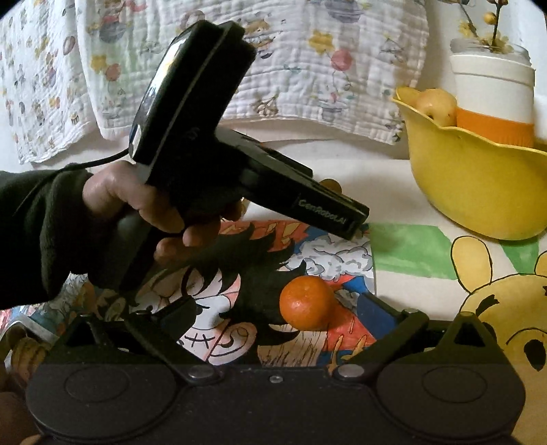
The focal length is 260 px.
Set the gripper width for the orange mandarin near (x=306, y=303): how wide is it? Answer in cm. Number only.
3.3
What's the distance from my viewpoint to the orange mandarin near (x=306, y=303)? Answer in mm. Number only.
140
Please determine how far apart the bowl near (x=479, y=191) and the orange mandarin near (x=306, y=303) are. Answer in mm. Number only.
151
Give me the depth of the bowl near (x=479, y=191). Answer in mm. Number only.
144
